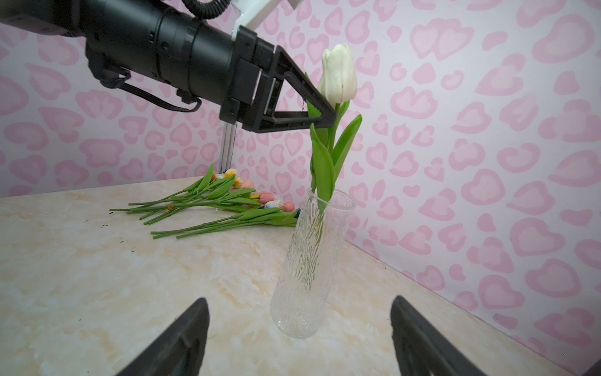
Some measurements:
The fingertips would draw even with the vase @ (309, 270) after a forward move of 0.140 metres.
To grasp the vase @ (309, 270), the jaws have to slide right.
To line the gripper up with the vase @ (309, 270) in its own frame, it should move 0.016 metres right and 0.126 metres down.
